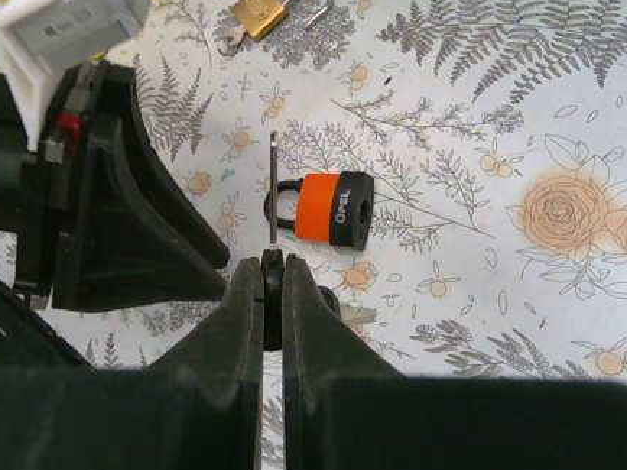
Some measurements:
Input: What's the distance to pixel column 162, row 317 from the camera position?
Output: I'd estimate 395 millimeters.
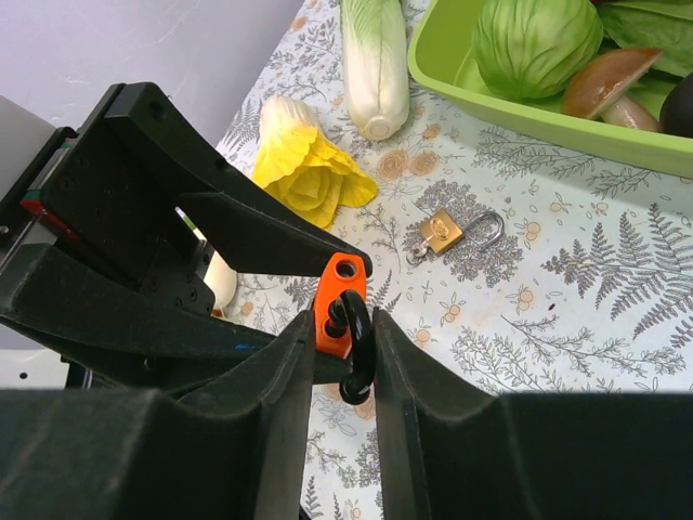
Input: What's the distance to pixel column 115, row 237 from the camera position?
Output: I'd estimate 155 millimeters.
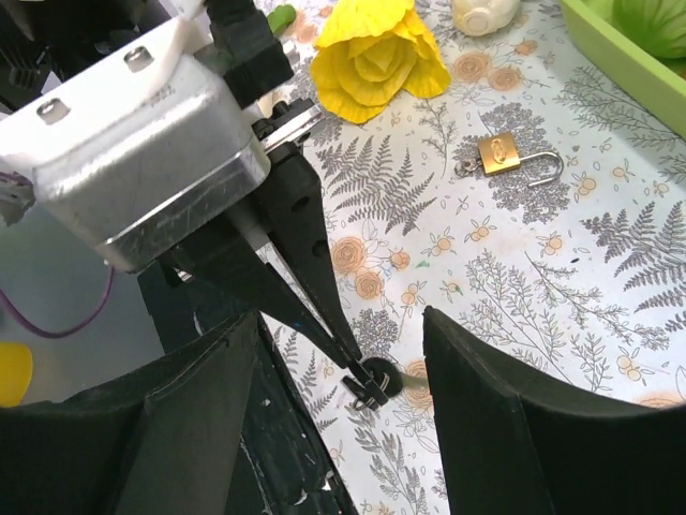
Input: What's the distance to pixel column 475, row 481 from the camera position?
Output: I'd estimate 89 millimeters.
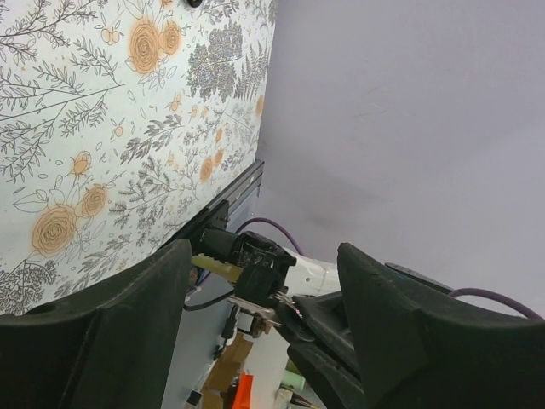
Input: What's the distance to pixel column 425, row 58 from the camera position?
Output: I'd estimate 574 millimeters.
